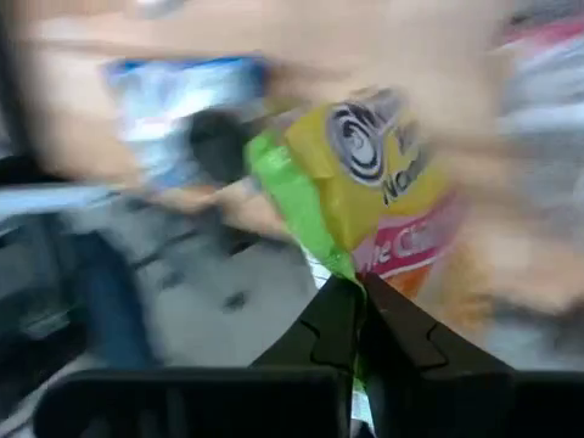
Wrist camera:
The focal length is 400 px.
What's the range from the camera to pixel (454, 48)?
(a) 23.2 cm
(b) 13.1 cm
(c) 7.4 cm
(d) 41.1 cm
(a) 23.2 cm
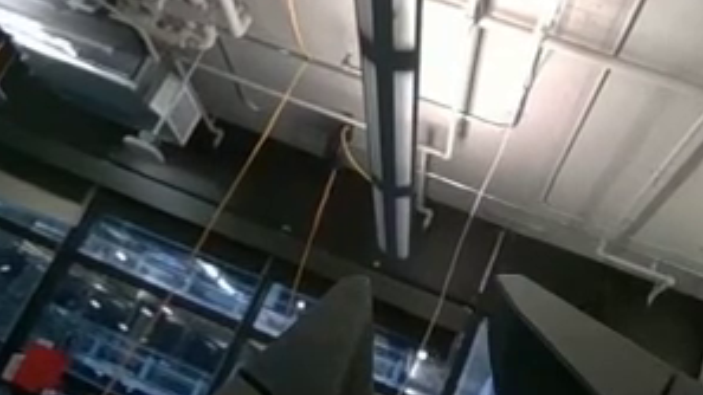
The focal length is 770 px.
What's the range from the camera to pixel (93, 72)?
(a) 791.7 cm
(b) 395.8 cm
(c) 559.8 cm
(b) 395.8 cm
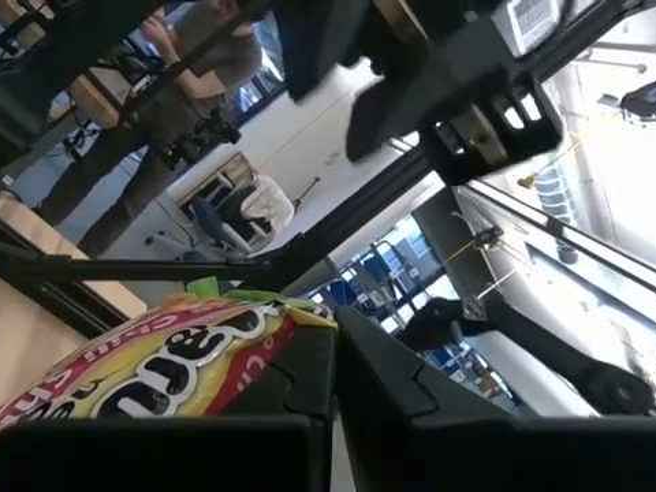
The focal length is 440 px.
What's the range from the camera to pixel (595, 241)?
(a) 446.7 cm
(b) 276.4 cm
(b) 276.4 cm
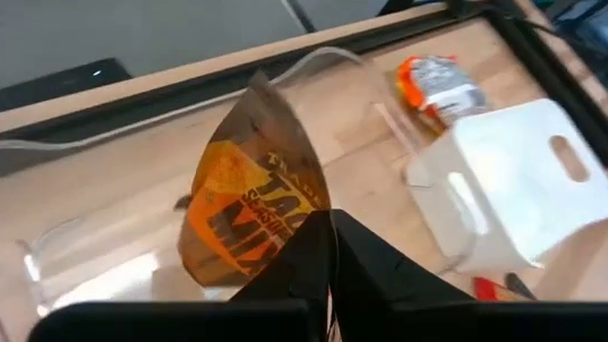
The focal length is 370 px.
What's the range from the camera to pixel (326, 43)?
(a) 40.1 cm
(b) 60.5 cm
(a) 40.1 cm
